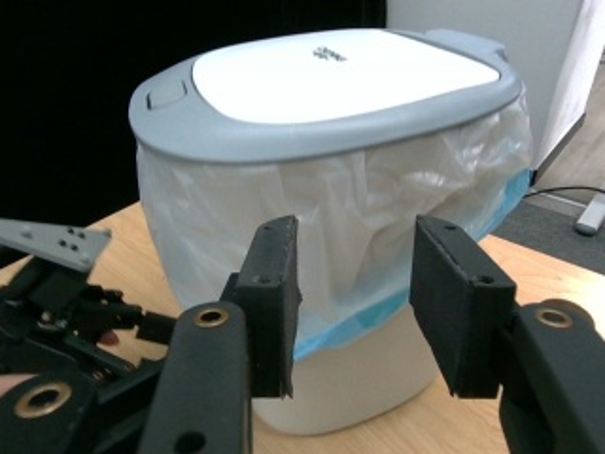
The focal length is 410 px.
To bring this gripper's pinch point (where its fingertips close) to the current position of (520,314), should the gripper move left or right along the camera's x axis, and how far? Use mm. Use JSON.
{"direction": "right", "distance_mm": 24}

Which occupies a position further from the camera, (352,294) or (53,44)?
(53,44)

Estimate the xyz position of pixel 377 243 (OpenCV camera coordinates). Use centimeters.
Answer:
(3.5, 0.8, 19.4)

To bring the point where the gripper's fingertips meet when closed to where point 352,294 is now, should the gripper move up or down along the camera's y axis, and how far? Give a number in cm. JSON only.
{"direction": "down", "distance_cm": 2.8}

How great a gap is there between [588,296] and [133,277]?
1.626 feet

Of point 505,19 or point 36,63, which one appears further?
point 505,19

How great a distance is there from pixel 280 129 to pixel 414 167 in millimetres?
60

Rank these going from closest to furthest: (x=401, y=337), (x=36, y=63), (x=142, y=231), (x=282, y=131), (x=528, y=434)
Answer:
(x=528, y=434) → (x=282, y=131) → (x=401, y=337) → (x=142, y=231) → (x=36, y=63)

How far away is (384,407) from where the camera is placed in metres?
0.315

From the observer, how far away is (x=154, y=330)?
0.350 metres

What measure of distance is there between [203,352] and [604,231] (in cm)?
175.4

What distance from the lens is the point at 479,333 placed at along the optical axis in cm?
7.3

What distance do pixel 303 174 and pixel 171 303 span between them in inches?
12.92

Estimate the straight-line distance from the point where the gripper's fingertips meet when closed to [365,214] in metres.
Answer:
0.071

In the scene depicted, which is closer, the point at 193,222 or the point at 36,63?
the point at 193,222

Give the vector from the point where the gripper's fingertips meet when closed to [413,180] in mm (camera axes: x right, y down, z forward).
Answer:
(35, -27, 68)

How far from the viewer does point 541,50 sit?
1501mm

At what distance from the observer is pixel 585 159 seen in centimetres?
181.6

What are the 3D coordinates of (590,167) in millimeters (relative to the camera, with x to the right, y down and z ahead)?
(1283, -265, 1761)

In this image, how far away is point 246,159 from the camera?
0.554 ft

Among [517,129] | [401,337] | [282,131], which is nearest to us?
[282,131]

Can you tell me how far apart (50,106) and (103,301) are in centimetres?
96.4

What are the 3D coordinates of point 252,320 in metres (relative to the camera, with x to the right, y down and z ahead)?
(-0.009, 0.017, 0.076)

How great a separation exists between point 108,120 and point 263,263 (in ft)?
4.166

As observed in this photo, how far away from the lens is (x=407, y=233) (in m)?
0.195

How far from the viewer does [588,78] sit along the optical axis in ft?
6.092

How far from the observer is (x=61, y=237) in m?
0.269
